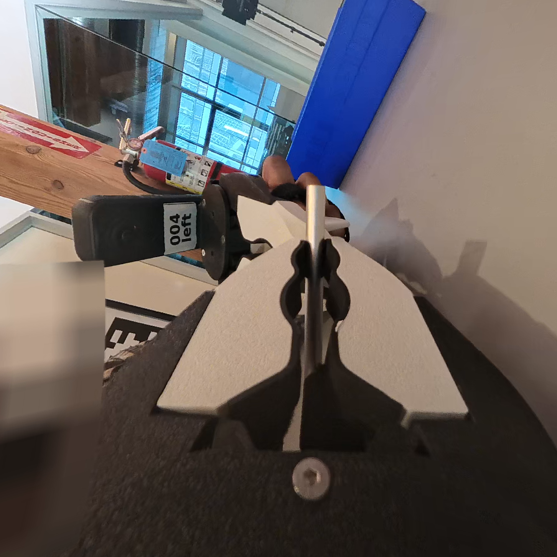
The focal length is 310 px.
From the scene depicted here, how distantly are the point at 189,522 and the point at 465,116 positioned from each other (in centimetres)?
26.9

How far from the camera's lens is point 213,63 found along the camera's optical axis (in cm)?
446.6

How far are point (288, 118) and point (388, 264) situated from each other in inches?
199.49

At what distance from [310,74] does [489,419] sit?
199.13 inches

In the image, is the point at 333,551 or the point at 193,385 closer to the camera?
the point at 333,551

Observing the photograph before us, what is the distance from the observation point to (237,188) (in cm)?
20.6

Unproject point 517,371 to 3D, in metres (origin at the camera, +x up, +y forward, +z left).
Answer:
(-0.037, 0.115, -0.097)

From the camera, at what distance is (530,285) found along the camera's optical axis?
120 millimetres

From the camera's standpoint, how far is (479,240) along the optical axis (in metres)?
0.157

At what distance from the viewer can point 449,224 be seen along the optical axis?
0.187m

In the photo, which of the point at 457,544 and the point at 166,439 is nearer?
the point at 457,544

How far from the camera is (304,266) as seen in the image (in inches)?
4.86

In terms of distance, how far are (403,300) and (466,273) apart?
0.098 m

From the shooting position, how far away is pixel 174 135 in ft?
14.420

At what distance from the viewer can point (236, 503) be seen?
49 mm

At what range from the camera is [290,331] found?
0.268 ft

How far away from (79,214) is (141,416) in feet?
0.581

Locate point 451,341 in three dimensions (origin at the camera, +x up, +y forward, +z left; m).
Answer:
(-0.016, 0.075, -0.045)

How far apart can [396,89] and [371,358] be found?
44.1 centimetres

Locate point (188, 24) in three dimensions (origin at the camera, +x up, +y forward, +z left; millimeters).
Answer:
(3319, 4036, 1140)
